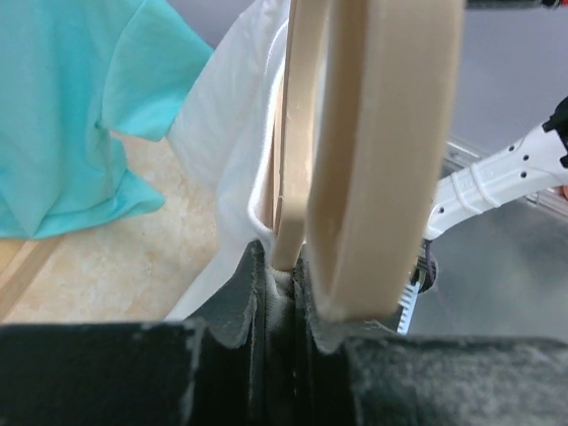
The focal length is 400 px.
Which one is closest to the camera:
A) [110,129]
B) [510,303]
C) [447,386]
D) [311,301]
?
[447,386]

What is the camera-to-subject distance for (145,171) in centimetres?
67.0

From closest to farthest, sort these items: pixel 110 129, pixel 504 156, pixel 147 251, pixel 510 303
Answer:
pixel 110 129 < pixel 504 156 < pixel 147 251 < pixel 510 303

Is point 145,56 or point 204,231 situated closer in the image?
point 145,56

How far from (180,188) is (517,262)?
623mm

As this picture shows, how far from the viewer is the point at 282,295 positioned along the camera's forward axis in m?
0.11

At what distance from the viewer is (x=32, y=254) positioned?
54.3 cm

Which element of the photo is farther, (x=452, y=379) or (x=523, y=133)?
(x=523, y=133)

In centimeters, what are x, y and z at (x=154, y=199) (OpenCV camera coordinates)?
(-20.8, -2.2, 63.3)

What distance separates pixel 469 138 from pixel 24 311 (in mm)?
852

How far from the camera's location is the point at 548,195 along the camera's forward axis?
81.1 cm

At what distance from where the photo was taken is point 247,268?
11.8 cm

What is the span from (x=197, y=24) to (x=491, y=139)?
25.56 inches

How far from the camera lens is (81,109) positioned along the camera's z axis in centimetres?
40.8

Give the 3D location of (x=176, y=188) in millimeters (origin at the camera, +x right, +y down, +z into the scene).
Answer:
(-181, -42, 668)

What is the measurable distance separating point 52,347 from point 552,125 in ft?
1.63

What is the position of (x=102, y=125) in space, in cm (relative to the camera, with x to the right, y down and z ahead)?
(-19.2, -9.3, 41.4)

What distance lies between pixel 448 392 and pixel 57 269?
0.65 metres

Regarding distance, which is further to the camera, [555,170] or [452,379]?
[555,170]

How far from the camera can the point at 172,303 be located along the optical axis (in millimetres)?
589

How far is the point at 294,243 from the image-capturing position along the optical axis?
117mm

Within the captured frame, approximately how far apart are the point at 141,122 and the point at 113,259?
0.898ft

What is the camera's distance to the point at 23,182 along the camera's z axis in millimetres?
505
